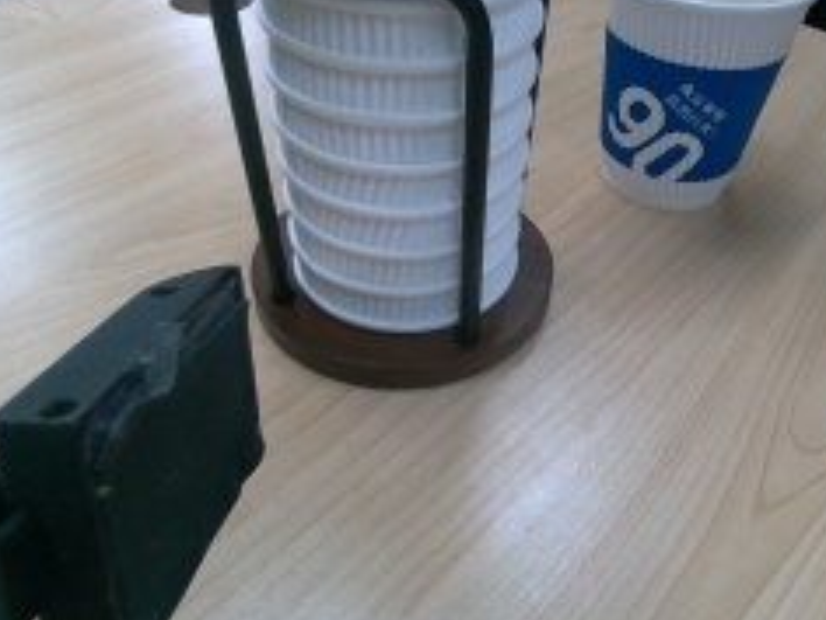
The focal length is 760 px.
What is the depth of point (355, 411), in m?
0.237
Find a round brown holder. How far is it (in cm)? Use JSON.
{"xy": [393, 362], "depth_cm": 23.9}
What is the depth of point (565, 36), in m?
0.450
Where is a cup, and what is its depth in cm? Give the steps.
Pixel: (673, 89)
Edges: (607, 69), (775, 74)
Span in the image = √((775 − 607)² + (74 − 69)²) = 168 px
True span ≈ 6.3 cm
Distance from the camera = focal length × true span / span in the image = 760 × 6.3 / 168 = 28.5 cm
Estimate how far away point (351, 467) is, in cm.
22.2
